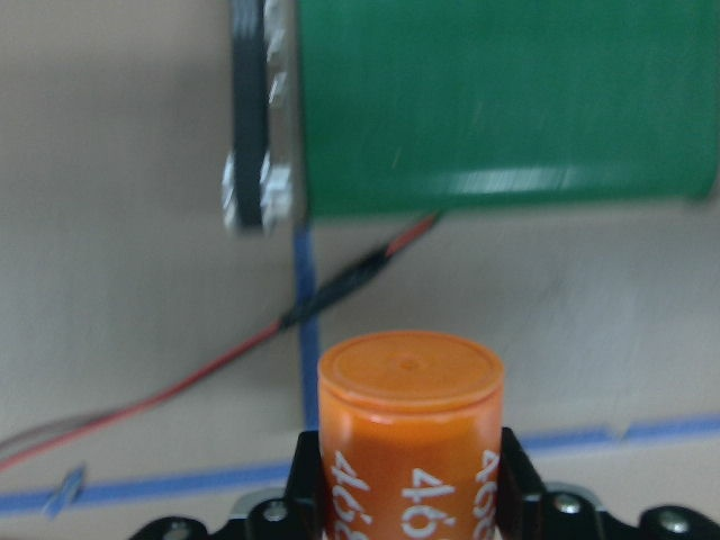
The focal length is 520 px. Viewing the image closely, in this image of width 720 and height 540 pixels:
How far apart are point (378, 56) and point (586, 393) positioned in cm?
19.7

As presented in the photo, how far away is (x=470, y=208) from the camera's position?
0.619ft

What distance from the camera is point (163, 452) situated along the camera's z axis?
252 mm

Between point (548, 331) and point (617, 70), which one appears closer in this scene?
point (617, 70)

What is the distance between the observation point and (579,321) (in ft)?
0.873

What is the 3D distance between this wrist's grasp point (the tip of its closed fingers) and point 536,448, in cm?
13.6

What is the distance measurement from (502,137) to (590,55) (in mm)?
42

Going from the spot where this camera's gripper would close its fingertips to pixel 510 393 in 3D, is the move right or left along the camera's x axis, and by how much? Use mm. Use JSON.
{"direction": "right", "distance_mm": 62}

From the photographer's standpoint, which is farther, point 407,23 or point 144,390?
point 144,390

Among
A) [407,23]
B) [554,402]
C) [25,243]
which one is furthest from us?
[554,402]

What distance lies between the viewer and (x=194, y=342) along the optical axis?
0.822ft

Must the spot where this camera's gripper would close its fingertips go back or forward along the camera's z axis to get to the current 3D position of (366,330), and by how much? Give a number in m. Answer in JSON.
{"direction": "forward", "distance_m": 0.097}

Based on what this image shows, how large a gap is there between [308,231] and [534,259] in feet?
0.373

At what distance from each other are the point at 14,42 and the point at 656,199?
0.284 meters

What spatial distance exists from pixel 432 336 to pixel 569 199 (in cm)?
8.2

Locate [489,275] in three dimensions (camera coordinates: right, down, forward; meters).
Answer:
(0.063, 0.002, 0.261)

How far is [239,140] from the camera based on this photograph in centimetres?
18.2

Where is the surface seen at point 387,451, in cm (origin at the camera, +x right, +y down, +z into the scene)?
(0.5, 4.0, 11.7)

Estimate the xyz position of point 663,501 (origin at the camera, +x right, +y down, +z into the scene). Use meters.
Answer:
(0.159, 0.122, 0.275)

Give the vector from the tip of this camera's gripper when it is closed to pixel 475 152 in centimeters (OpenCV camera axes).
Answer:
(2.7, -9.9, 2.2)

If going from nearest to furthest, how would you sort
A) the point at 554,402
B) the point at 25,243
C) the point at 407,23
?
1. the point at 407,23
2. the point at 25,243
3. the point at 554,402

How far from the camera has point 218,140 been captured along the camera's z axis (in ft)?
0.810

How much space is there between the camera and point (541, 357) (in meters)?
0.266

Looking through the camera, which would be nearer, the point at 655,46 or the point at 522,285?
the point at 655,46

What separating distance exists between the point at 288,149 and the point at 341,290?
8.8 centimetres

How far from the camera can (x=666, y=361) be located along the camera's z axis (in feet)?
0.891

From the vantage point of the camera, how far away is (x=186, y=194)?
247 millimetres
